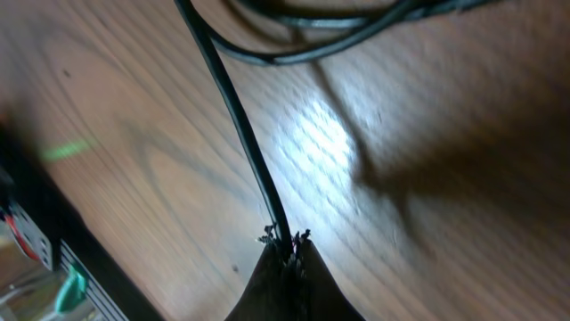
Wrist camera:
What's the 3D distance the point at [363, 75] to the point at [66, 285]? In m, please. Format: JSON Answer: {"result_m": 0.348}
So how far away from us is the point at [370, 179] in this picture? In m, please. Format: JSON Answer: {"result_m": 0.104}
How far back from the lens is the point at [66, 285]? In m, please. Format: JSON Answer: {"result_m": 0.287}
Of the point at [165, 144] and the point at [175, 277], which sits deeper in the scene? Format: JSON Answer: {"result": "point at [175, 277]"}
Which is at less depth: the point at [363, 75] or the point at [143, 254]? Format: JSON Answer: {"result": "point at [363, 75]"}
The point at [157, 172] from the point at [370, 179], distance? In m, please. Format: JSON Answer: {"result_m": 0.131}
